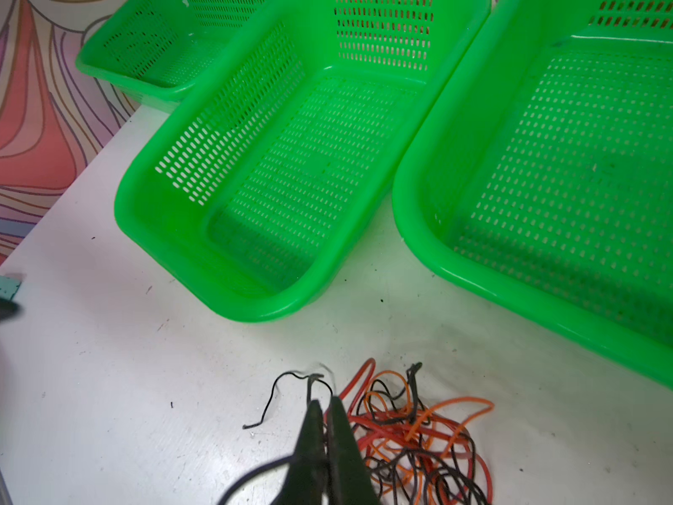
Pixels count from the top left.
Query: The spot at (364, 64) or the spot at (426, 127): which one is nearer the camera?
Result: spot at (426, 127)
Query: The spot at (33, 23) or the spot at (546, 168): which one is nearer the camera?
Result: spot at (546, 168)
Query: The spot at (480, 215) or the spot at (573, 363): which one is nearer the camera?
Result: spot at (573, 363)
Query: What's the camera depth reading for the spot at (529, 200) (cm)? Just the number.
Result: 27.2
